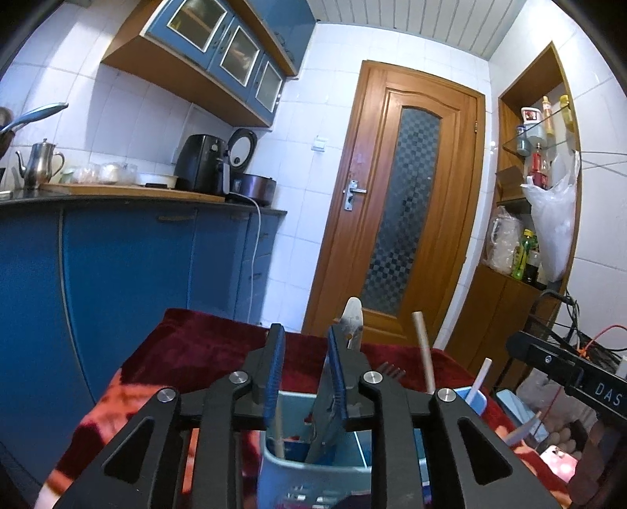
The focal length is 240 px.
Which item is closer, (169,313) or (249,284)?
(169,313)

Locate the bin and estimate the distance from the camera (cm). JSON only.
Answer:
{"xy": [282, 474], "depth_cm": 9.4}

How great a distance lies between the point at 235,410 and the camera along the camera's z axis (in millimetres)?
64

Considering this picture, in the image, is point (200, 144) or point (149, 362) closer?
point (149, 362)

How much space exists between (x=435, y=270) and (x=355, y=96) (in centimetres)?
116.2

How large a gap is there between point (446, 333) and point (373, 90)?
62.14 inches

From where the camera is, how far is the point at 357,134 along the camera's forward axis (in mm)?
1245

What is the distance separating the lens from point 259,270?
1.373m

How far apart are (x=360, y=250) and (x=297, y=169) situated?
2.028 feet

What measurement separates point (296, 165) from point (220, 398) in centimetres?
148.2

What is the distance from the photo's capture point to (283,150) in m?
1.384

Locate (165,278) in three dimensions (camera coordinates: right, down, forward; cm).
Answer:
(-43.5, 3.2, 64.6)

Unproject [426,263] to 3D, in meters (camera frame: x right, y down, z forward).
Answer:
(0.687, -0.027, 1.295)

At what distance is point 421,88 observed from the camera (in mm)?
1084

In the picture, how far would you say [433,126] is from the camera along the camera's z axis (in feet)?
3.719

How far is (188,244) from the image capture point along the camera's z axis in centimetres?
71.6

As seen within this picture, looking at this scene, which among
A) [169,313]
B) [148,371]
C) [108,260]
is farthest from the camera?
[108,260]

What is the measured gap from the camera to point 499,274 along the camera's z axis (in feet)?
2.796
